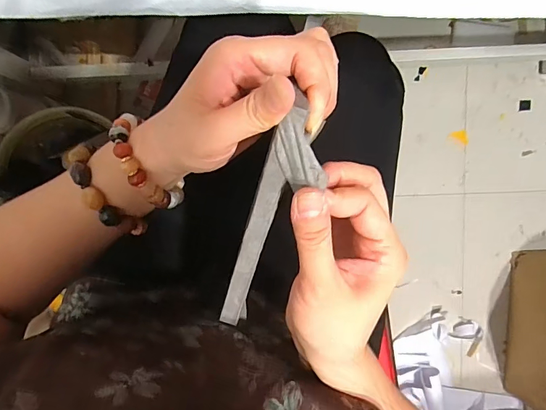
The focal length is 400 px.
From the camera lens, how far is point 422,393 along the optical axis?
1063 millimetres

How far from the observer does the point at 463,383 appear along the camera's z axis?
1.14m

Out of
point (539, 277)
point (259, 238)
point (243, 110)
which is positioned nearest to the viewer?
point (243, 110)

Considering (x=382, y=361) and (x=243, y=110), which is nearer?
(x=243, y=110)

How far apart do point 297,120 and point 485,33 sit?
1.09 meters

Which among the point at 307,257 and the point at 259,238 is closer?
the point at 307,257

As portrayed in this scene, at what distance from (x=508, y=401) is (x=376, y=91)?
44.94 inches

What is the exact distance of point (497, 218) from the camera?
113.1cm

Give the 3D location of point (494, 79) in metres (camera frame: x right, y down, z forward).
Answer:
(0.620, -0.350, 1.107)

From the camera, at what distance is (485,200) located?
44.04 inches

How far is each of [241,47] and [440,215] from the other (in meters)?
1.04

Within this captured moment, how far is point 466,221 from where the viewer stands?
1126mm

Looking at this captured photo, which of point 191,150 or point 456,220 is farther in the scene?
point 456,220

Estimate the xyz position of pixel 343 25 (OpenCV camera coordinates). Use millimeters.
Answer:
(146, -369, 813)

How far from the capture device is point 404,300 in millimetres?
1133

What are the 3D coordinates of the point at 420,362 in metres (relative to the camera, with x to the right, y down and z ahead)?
(0.418, 0.446, 1.117)

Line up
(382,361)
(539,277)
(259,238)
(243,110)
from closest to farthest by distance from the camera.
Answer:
1. (243,110)
2. (259,238)
3. (382,361)
4. (539,277)

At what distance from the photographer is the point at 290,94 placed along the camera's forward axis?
19.1cm

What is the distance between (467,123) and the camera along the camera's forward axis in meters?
1.11

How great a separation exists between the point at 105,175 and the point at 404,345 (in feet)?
3.50

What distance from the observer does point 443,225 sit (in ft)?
3.67

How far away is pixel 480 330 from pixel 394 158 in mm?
934

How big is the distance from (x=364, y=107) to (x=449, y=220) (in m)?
0.82
